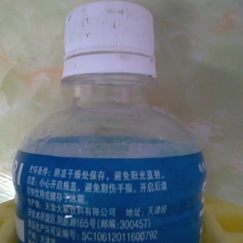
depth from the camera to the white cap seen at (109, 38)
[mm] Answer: 77 mm
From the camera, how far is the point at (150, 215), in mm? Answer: 58 mm
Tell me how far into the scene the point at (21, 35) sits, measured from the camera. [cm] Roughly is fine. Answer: 12 cm
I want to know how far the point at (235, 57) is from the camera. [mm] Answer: 118 mm
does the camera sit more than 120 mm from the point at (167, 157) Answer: No
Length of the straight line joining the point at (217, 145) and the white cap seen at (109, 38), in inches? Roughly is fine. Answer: 3 in
